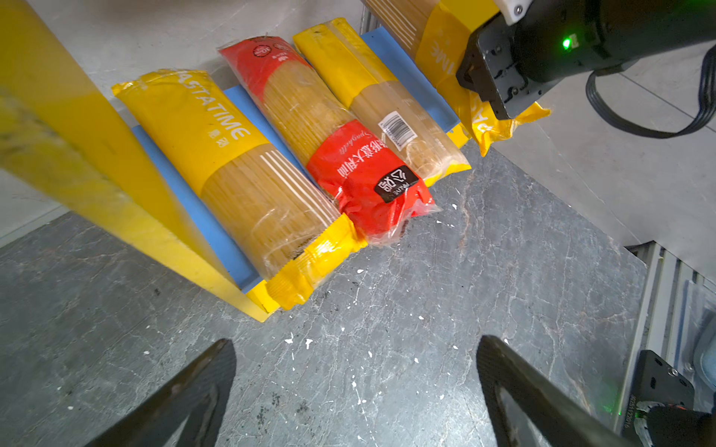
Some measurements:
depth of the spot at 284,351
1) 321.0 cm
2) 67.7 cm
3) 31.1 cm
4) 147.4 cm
3)
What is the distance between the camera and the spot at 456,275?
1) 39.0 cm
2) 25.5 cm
1)
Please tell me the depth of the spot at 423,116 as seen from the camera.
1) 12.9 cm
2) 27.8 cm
2)
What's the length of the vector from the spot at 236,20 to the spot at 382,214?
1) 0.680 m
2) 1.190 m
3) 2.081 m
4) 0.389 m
4)
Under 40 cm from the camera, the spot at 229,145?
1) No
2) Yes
2)
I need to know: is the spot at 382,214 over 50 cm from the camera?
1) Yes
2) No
2)
